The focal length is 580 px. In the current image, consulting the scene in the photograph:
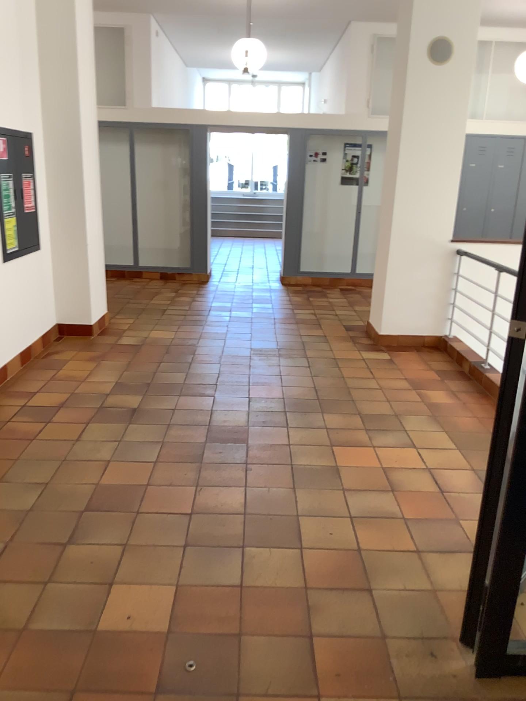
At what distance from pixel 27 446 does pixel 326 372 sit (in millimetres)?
2389

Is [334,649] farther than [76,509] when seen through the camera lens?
No

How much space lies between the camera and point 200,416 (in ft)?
12.8

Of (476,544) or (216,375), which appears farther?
(216,375)

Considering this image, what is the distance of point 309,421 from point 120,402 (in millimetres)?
1326

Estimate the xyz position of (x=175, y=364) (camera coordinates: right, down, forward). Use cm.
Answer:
(-73, 18, 489)

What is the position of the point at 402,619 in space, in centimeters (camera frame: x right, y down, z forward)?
(52, 102, 214)

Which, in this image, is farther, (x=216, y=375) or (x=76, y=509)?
(x=216, y=375)

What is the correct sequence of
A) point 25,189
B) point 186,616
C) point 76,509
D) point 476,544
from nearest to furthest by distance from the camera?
point 476,544
point 186,616
point 76,509
point 25,189

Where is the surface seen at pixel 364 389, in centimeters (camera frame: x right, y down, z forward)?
(79, 35, 445)

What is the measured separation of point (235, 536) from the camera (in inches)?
103

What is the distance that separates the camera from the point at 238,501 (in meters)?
2.90

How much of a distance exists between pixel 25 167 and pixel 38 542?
316 cm

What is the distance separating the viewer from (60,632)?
2029 millimetres

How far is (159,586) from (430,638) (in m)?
1.03

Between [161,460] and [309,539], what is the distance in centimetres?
105

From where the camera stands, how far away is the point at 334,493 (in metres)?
2.99

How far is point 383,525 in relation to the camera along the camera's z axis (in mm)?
2723

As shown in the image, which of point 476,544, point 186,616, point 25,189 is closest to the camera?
point 476,544

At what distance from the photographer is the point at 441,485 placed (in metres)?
3.09

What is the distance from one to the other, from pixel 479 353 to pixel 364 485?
2213 millimetres

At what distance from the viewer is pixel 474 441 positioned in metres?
3.65

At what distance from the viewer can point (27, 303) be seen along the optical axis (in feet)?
15.7
